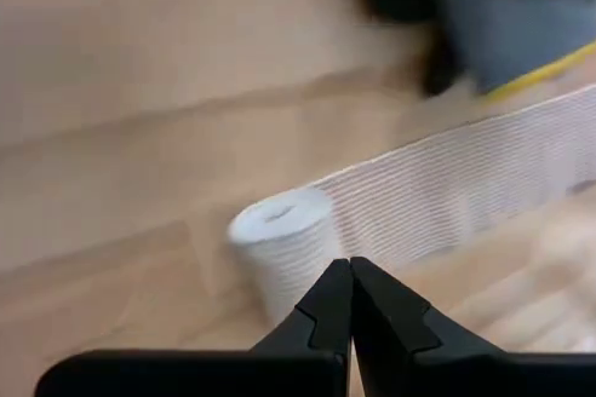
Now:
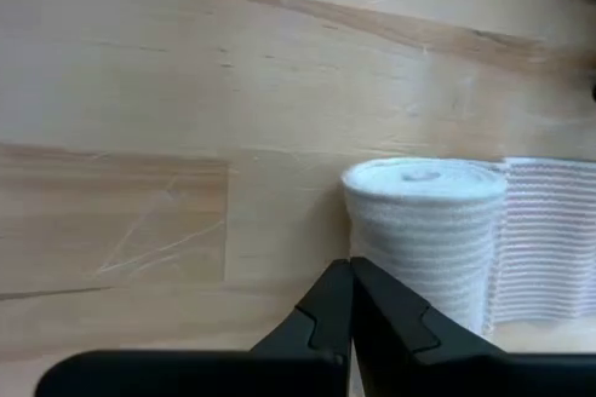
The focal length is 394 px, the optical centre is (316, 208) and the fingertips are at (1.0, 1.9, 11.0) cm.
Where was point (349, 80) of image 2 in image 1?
[239, 146]
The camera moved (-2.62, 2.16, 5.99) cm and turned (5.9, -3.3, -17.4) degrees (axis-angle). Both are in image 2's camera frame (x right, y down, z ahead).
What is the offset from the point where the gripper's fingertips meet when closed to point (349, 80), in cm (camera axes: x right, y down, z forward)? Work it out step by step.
In image 1: (239, 146)
Lens distortion: small
Corrected for the turn = (239, 146) rotated by (-5.9, 3.3, 17.4) degrees = (278, 171)
Shift in y = 171 - 80 = 91 px
Pixels from centre = 171 - 208 = -37 px
Depth = (focal length * move down - pixels from centre * move ahead) / shift = (394 * 2.16 - (-37) * 5.99) / 91 = (851.04 - (-221.63)) / 91 = 1072.67 / 91 = 11.8 cm
Right of the camera = (x - centre x) * depth / focal length = (349 - 316) * 11.8 / 394 = 1.0 cm
Down from the camera = (y - centre y) * depth / focal length = (80 - 208) * 11.8 / 394 = -3.8 cm
From the fingertips = (right, down, depth) - fingertips = (1.0, -3.8, 11.8) - (1.0, 1.9, 11.0) = (0.0, -5.7, 0.8) cm
Would closing now pinch that exact spot? no
